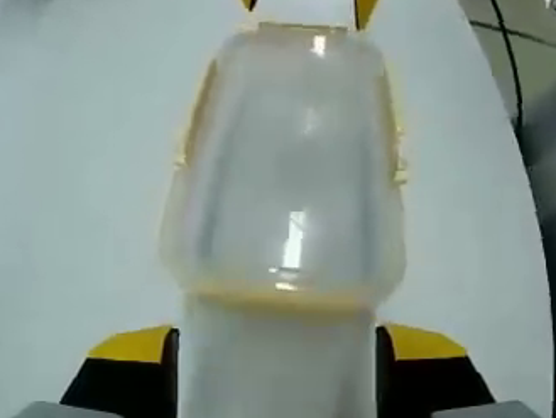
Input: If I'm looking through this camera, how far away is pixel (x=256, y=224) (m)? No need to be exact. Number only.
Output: 0.23
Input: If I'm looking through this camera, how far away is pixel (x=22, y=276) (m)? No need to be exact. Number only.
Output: 0.22
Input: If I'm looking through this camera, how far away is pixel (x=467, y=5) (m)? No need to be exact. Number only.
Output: 1.78
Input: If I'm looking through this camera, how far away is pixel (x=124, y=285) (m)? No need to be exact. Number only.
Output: 0.22
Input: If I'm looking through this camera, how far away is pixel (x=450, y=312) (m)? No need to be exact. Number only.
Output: 0.20
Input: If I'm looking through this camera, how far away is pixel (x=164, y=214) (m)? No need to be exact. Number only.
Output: 0.24
